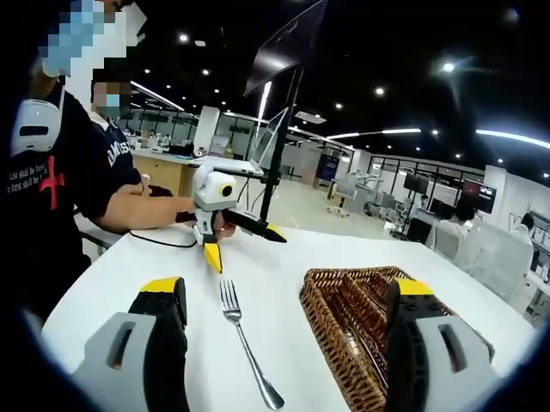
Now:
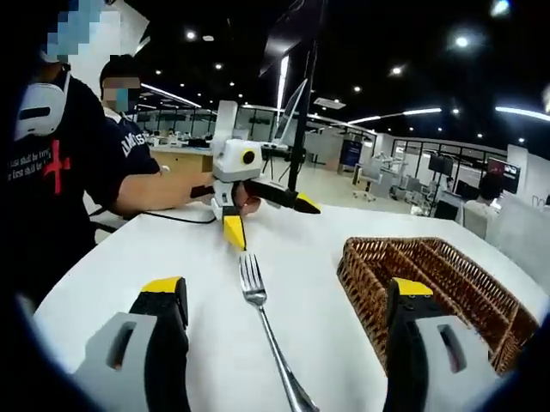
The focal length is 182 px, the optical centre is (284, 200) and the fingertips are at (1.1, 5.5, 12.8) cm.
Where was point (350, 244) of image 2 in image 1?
[309, 274]
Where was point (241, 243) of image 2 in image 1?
[218, 267]
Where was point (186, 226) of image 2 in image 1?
[169, 249]
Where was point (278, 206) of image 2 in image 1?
[250, 233]
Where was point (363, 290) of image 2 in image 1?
[317, 313]
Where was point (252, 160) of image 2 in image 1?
[229, 192]
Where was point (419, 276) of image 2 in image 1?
[368, 303]
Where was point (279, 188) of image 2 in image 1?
[252, 218]
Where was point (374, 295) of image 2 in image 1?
[325, 318]
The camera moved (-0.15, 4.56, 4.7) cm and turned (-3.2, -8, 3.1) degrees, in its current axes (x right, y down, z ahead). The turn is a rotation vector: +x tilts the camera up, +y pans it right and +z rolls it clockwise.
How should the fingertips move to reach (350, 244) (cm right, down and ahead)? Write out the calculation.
In image 1: (309, 274)
Lens distortion: too large to triangulate
Estimated depth: about 22.6 cm
Right of the camera: about 8.8 cm
Down from the camera: about 5.9 cm
From the fingertips = (right, down, depth) - fingertips = (8.8, 5.9, 22.6) - (1.1, 5.5, 12.8) = (7.7, 0.4, 9.8) cm
Between the fingers? no
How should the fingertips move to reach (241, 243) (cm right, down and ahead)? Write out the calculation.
In image 1: (218, 267)
Lens distortion: too large to triangulate
Estimated depth: about 20.3 cm
Right of the camera: about -5.0 cm
Down from the camera: about 5.0 cm
From the fingertips = (right, down, depth) - fingertips = (-5.0, 5.0, 20.3) - (1.1, 5.5, 12.8) = (-6.1, -0.5, 7.5) cm
Between the fingers? no
